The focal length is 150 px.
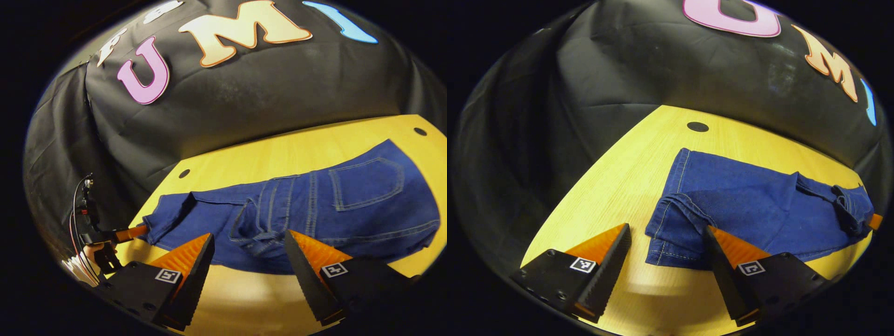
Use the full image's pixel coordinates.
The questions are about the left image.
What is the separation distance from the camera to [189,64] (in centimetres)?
37.1

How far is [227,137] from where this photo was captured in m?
0.558

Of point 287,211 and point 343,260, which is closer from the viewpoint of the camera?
point 343,260

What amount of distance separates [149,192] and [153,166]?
0.343m

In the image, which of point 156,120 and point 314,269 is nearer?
point 314,269

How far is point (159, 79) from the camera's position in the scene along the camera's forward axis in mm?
422

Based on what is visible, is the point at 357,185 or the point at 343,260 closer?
the point at 343,260

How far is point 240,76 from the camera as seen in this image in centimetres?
37.4

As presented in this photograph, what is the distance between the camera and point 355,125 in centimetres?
32.2

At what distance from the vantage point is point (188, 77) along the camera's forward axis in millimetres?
407

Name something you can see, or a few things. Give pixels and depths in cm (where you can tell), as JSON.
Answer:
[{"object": "waist", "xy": [381, 210]}, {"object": "table", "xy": [274, 153], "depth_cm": 41.4}]

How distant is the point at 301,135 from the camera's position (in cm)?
42.4

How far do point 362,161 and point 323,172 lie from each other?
0.089 meters

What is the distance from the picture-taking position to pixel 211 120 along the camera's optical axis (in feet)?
1.694

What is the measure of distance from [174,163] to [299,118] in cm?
60.9

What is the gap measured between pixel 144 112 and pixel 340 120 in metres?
0.765

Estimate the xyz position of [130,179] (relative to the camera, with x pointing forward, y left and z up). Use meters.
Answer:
(0.950, 0.692, -0.084)

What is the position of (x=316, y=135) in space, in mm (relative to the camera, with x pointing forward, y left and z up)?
(384, -282, 117)
